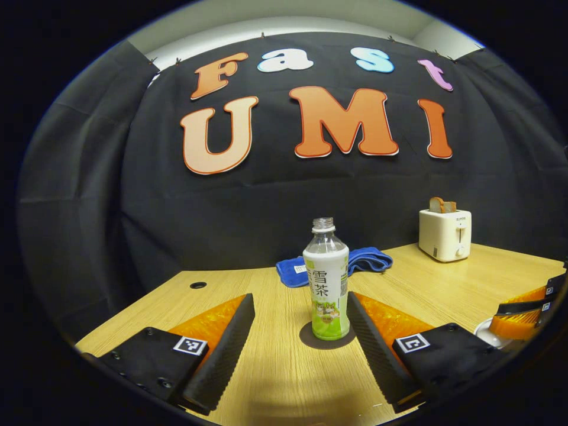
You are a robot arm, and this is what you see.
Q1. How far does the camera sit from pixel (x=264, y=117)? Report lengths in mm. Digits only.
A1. 555

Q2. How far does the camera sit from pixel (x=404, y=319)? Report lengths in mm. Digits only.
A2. 82

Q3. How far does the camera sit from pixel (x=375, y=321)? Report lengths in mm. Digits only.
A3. 89

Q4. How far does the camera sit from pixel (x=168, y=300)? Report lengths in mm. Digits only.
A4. 389

